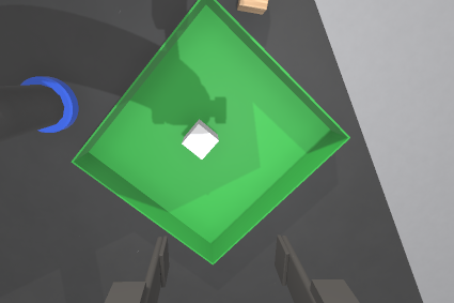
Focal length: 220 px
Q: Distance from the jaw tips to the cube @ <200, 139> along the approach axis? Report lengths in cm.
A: 22.2
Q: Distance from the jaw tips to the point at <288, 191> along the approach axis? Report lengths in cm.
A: 22.1
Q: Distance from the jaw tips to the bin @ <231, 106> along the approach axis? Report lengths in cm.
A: 26.4
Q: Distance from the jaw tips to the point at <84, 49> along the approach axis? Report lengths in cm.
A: 26.5
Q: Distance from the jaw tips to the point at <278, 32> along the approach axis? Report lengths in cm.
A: 26.6
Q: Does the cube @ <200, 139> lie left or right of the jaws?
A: left
